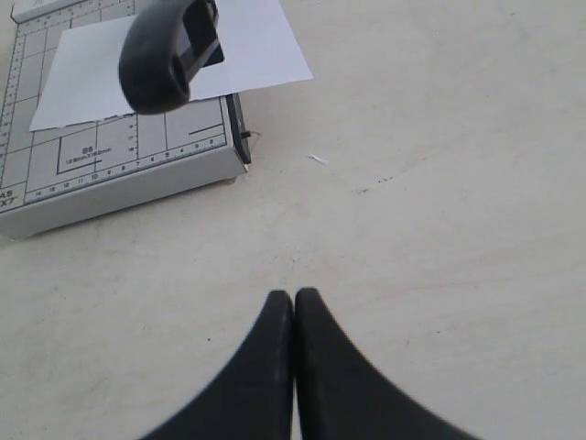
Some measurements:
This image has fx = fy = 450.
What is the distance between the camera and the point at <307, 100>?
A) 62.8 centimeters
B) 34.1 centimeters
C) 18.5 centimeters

B

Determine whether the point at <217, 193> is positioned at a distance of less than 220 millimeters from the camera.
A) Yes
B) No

B

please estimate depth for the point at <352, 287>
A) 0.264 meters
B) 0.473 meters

A

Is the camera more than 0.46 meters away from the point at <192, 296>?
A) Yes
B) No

B

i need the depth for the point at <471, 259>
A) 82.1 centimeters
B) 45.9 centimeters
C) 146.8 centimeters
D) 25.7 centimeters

D

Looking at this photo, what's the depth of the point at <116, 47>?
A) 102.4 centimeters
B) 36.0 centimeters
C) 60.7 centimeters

B

